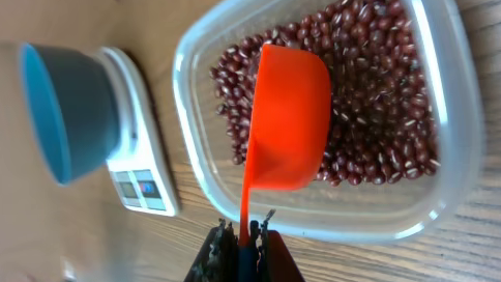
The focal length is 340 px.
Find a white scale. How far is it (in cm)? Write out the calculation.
Location: (136, 162)
Endpoints: (106, 48), (150, 213)
Apparent span = √((150 − 106)² + (213 − 48)²) = 171 px
Physical span ≈ 21.5 cm
Distance = focal length × physical span / apparent span = 340 × 21.5 / 171 = 42.7 cm
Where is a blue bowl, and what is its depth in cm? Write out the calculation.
Location: (70, 101)
Endpoints: (55, 47), (90, 170)
Apparent span = √((90 − 55)² + (170 − 47)²) = 128 px
Physical span ≈ 13.6 cm
Distance = focal length × physical span / apparent span = 340 × 13.6 / 128 = 36.1 cm
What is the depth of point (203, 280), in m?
0.063
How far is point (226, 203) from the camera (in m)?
0.201
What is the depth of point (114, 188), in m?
0.573
